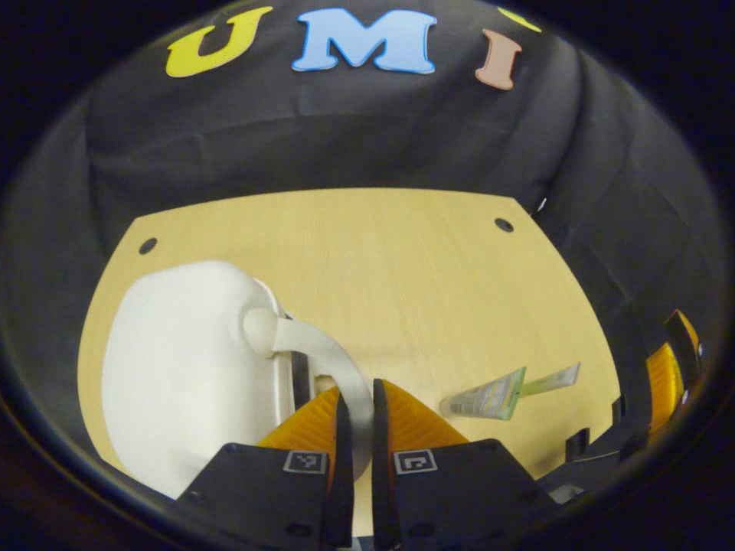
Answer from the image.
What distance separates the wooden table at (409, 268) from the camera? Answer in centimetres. 47.3 centimetres.
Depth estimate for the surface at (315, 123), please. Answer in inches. 21.8 inches.
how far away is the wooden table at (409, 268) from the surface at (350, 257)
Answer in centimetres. 11.9 centimetres.
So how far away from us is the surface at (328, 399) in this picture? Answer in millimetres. 117 millimetres.
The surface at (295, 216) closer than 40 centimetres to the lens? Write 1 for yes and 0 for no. 0
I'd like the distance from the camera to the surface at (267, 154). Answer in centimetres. 61.4 centimetres.
